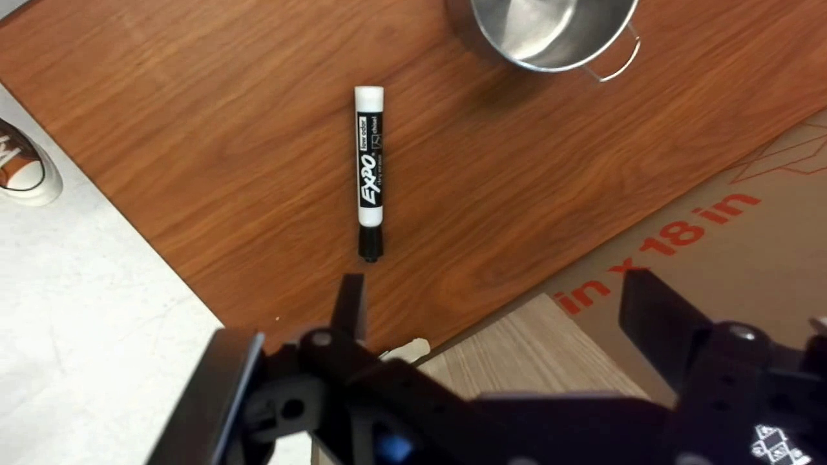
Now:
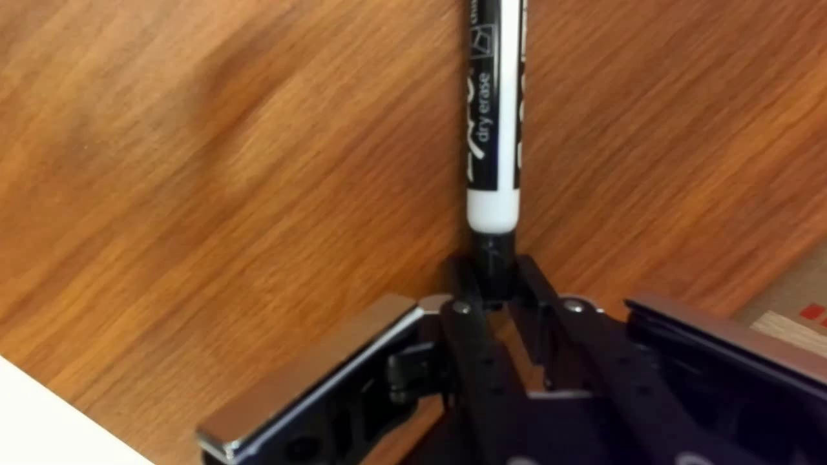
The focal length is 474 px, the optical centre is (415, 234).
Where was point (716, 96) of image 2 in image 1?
[529, 184]
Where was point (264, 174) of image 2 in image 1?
[310, 185]
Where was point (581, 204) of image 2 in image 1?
[459, 223]
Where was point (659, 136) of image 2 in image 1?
[500, 198]
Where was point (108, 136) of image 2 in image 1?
[241, 156]
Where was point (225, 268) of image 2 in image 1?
[282, 225]
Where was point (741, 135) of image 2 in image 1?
[540, 203]
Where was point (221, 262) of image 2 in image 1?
[281, 222]
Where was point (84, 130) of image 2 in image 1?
[231, 152]
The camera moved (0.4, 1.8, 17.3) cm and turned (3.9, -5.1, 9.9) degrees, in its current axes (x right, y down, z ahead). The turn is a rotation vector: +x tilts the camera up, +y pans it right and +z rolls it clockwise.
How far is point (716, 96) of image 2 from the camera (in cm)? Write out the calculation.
Same point in image 1: (529, 184)
Lens distortion: small
Without the rotation = (529, 184) rotated by (-3.9, 5.1, -9.9) degrees = (566, 193)
Parallax in x = 566 - 716 = -150 px
Pixels from centre = 566 - 415 = 151 px
Depth = (focal length · move right - pixels from centre · move ahead) / parallax = (474 · 0.4 - 151 · 17.3) / (-150) = (189.6 - 2612.3) / (-150) = -2422.7 / (-150) = 16.2 cm
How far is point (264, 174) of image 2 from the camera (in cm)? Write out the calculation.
Same point in image 1: (310, 185)
Lens distortion: small
Without the rotation = (310, 185) rotated by (-3.9, 5.1, -9.9) degrees = (350, 233)
Parallax in x = 350 - 264 = 86 px
Pixels from centre = 350 - 415 = -65 px
Depth = (focal length · move right - pixels from centre · move ahead) / parallax = (474 · 0.4 - (-65) · 17.3) / 86 = (189.6 - (-1124.5)) / 86 = 1314.1 / 86 = 15.3 cm
